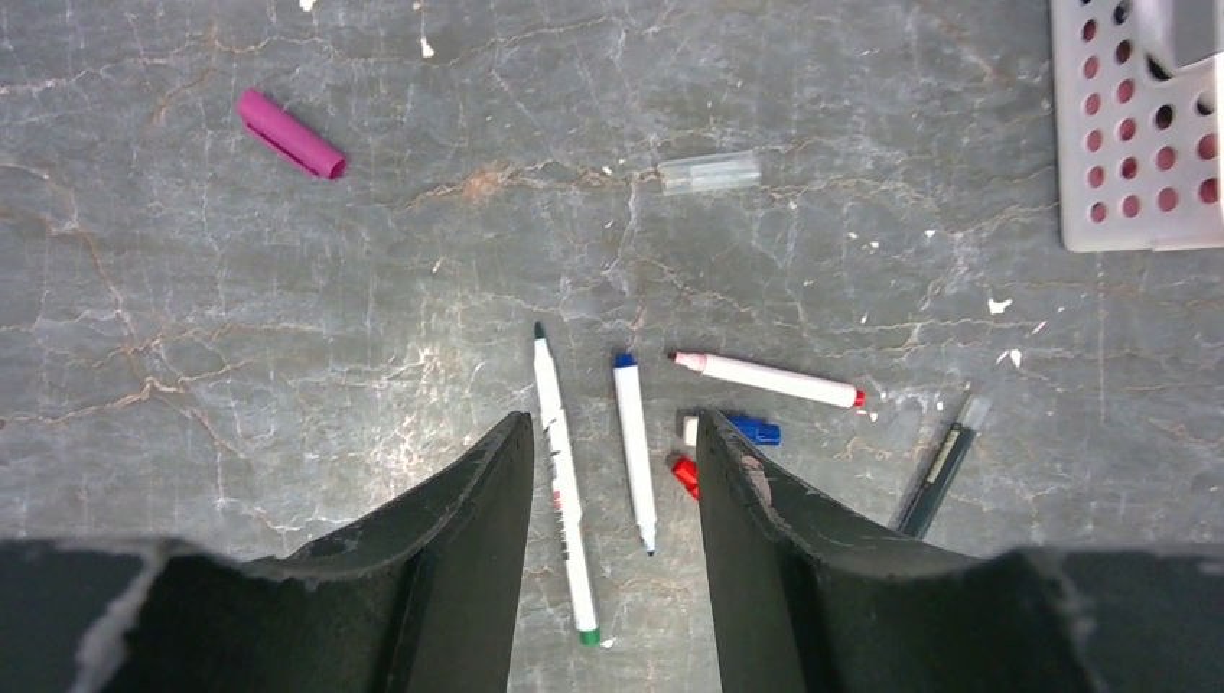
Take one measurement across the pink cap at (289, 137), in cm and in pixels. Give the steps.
True size ≈ 4.4 cm
Edges: (239, 100), (339, 175)
Size in pixels = √((339 − 239)² + (175 − 100)²) = 125 px
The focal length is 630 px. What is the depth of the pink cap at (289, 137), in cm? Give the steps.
Depth = focal length × true size ÷ size in pixels = 630 × 4.4 ÷ 125 = 22.2 cm
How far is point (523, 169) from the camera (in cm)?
25.2
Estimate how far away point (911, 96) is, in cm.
26.8
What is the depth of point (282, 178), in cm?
24.3
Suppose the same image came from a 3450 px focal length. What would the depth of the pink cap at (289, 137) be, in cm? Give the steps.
Depth = focal length × true size ÷ size in pixels = 3450 × 4.4 ÷ 125 = 121.4 cm
